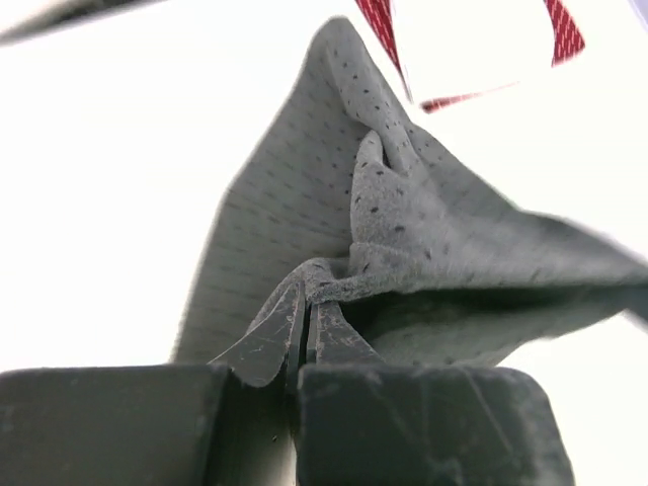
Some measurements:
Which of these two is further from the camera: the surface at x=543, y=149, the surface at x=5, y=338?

the surface at x=543, y=149

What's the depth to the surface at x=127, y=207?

38 cm

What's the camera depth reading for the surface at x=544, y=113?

49 cm

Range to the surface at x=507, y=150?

47 cm

